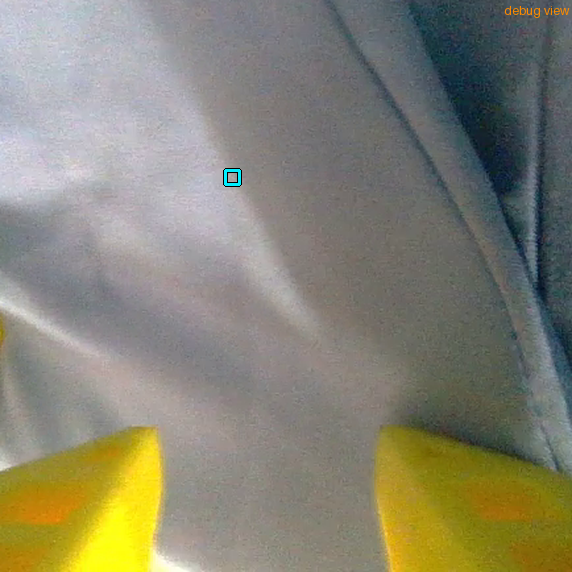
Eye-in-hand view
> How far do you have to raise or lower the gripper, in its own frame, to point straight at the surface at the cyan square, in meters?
Up: 0.043 metres
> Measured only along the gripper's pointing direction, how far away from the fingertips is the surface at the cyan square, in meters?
0.026 metres
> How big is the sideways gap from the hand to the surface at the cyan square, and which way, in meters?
Left: 0.007 metres
